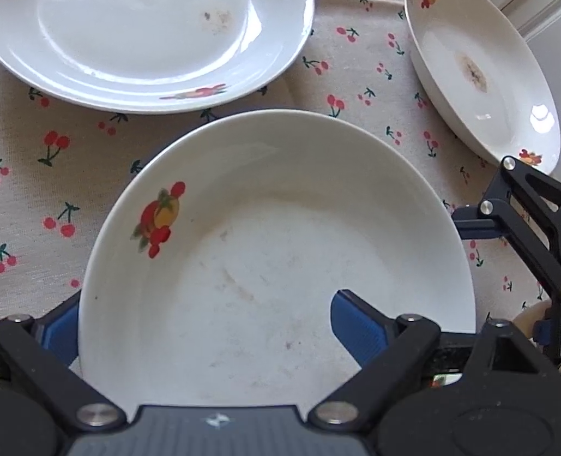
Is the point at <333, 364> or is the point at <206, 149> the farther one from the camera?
point at <333, 364>
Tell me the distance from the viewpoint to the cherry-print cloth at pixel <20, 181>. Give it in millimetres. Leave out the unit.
153
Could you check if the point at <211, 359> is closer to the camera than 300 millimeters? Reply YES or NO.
YES
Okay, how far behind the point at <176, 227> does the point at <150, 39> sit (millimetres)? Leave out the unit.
34
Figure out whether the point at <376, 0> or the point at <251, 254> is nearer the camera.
point at <251, 254>
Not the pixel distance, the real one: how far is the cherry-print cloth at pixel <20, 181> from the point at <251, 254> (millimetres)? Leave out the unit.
108
